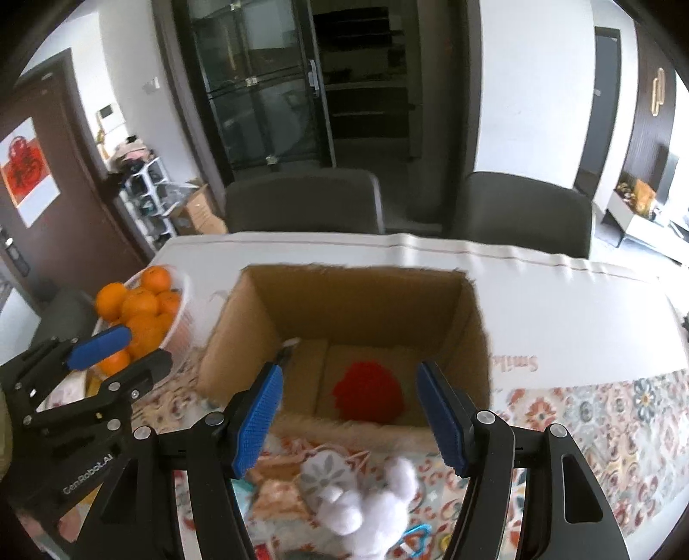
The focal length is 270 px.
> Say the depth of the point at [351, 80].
90.8 in
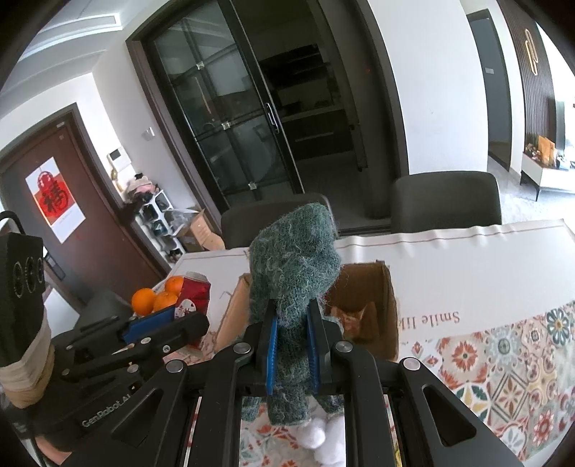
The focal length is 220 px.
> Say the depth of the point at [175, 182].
63.4 in
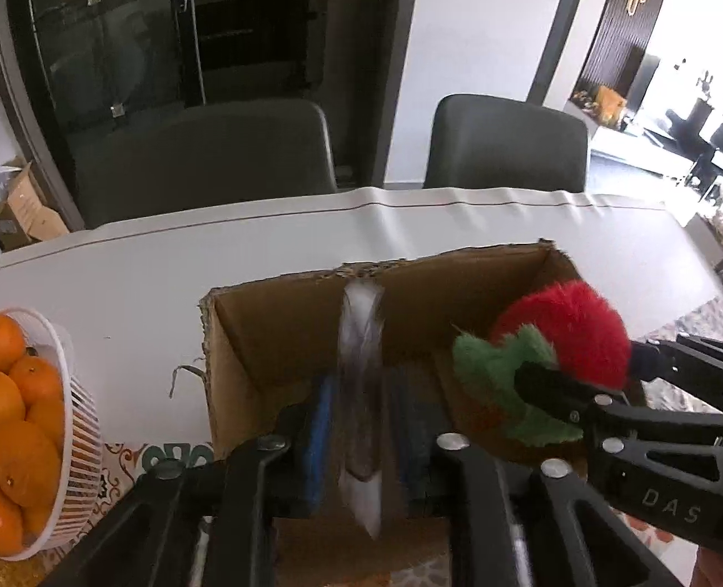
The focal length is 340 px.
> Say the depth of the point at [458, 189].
18.9 in
